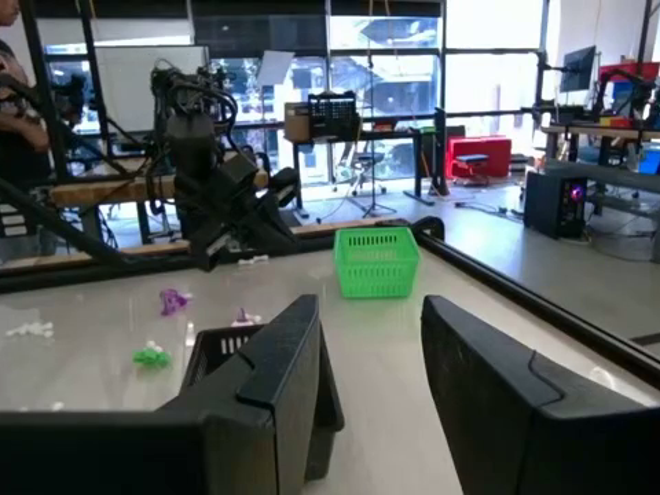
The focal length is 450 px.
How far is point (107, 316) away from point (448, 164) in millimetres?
4170

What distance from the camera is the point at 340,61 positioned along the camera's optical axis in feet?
12.642

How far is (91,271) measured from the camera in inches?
26.30

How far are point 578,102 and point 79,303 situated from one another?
11.782 feet

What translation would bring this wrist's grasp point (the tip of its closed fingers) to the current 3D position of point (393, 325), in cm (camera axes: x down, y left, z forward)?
(6.8, -5.8, 38.5)

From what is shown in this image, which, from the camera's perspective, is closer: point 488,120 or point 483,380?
point 483,380

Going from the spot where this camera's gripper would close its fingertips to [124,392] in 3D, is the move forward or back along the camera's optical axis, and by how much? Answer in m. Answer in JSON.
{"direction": "forward", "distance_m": 0.284}

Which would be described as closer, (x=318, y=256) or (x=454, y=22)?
(x=318, y=256)

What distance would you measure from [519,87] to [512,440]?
4800mm

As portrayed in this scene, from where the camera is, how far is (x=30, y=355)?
45.6 cm

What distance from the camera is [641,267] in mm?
2714

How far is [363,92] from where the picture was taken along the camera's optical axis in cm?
396.8

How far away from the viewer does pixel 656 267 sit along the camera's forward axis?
2705 millimetres

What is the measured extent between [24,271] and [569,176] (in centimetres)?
334.0

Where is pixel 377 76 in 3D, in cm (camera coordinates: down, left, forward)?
(-152.4, -42.4, 395.5)

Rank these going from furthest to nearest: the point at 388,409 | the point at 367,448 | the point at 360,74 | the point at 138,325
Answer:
the point at 360,74 → the point at 138,325 → the point at 388,409 → the point at 367,448

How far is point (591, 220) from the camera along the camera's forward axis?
3478 mm

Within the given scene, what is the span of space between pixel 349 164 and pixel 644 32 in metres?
2.344

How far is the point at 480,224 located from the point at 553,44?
183.4cm

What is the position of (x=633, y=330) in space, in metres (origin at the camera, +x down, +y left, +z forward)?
(0.383, -1.399, 2.022)

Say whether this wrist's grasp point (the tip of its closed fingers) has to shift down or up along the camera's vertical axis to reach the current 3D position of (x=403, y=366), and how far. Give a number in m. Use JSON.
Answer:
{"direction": "down", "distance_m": 0.094}

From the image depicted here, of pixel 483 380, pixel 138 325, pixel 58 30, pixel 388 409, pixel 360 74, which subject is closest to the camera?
pixel 483 380

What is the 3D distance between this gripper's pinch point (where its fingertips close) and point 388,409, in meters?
0.281

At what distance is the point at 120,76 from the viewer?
2331mm

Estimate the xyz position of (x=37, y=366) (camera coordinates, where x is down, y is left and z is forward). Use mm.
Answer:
(115, 283, 436)

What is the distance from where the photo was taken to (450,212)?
4.015m

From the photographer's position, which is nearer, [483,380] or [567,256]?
[483,380]
